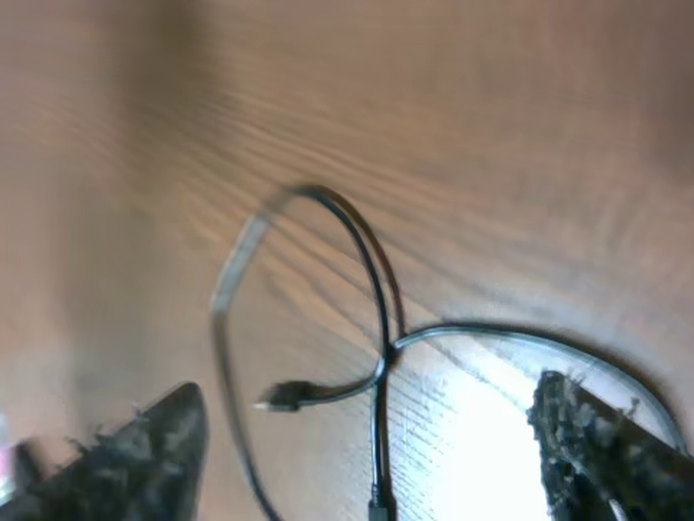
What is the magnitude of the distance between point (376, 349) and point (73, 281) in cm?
40.7

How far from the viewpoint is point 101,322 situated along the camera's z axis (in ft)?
1.495

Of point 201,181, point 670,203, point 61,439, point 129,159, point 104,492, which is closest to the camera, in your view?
point 104,492

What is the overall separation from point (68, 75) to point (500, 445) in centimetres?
52.6

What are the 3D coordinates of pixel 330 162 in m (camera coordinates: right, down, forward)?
(-0.009, -0.052, 0.248)

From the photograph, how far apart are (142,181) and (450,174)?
0.930ft

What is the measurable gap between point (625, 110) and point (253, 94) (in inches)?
8.14

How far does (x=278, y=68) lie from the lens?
0.891 feet

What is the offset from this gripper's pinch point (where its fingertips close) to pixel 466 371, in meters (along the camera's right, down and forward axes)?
(0.049, 0.013, 0.107)

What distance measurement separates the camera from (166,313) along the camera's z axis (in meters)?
0.372

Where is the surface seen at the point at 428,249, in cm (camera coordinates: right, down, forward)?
(3.7, -0.5, 21.2)

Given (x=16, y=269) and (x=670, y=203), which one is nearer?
(x=670, y=203)

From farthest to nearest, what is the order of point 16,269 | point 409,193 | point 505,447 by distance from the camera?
point 16,269 → point 409,193 → point 505,447

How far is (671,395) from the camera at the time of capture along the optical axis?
0.152 meters

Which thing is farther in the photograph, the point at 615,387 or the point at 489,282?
the point at 489,282

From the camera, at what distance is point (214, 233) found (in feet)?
1.057

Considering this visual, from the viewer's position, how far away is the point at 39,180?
556 mm

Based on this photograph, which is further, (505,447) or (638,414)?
(505,447)

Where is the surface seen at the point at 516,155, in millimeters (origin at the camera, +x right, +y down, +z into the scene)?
(67, -41, 183)

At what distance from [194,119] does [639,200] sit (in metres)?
0.284

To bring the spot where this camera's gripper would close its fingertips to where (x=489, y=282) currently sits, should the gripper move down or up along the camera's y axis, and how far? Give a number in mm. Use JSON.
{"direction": "up", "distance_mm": 25}

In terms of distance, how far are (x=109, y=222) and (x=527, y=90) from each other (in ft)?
1.267

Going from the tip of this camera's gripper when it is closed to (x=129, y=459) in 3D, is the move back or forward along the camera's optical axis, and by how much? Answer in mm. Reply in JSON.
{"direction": "back", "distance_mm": 23}

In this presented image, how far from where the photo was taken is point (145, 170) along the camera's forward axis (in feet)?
1.258

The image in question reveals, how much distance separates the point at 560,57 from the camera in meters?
0.170

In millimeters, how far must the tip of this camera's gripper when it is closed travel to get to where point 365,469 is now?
166

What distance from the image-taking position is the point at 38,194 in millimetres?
562
